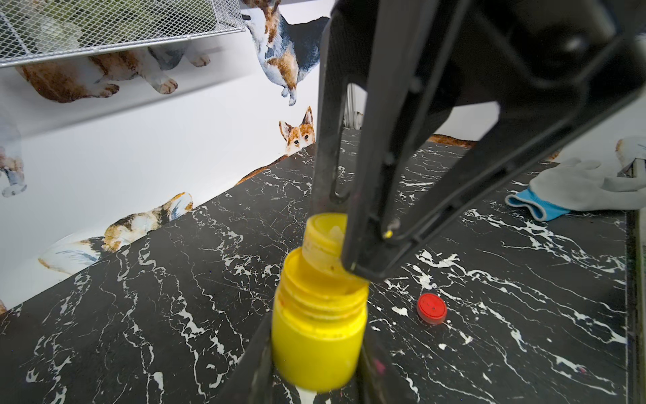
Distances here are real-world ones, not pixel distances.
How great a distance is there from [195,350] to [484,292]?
0.383 meters

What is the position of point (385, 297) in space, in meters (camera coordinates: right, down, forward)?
(0.095, 0.130, 0.310)

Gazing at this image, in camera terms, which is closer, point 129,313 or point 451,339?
point 451,339

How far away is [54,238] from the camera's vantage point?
1.461 feet

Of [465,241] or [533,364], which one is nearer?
[533,364]

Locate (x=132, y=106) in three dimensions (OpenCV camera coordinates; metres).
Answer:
(-0.386, -0.178, 0.476)

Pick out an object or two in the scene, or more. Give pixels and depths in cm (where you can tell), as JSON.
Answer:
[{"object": "lid", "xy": [325, 241]}, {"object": "yellow paint jar", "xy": [320, 324], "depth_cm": 6.5}, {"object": "grey-and-blue glove", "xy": [577, 185], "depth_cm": 39.4}]

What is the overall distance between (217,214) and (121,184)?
0.679 feet

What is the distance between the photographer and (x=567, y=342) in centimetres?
24.2

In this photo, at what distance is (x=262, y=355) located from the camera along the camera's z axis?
2.81 inches

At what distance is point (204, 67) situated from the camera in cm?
54.3

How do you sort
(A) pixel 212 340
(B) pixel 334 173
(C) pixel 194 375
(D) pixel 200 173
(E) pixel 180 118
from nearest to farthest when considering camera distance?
(B) pixel 334 173, (C) pixel 194 375, (A) pixel 212 340, (E) pixel 180 118, (D) pixel 200 173

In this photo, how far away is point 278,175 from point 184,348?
0.428 meters

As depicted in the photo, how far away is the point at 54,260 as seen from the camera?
1.483 ft

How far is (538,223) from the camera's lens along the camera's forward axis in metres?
0.369

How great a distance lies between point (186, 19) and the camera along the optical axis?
39.7 centimetres

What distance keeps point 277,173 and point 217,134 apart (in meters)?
0.183

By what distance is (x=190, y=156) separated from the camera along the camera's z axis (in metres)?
0.573
